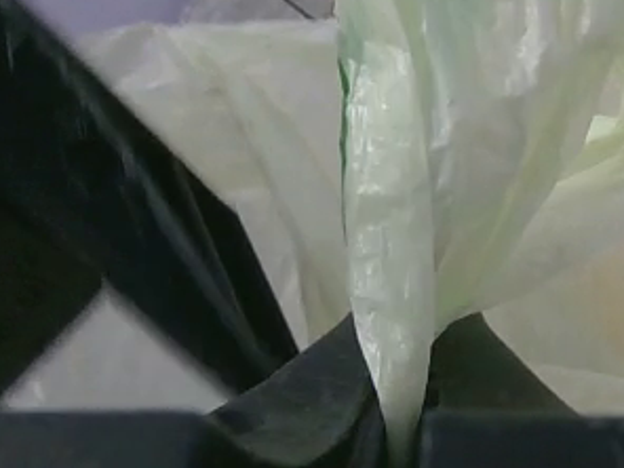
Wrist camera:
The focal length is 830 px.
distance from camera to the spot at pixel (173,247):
13.6 centimeters
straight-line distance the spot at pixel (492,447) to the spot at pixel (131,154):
10.7 centimeters
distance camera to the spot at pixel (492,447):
3.3 centimeters
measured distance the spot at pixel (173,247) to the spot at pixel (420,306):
5.1 centimeters
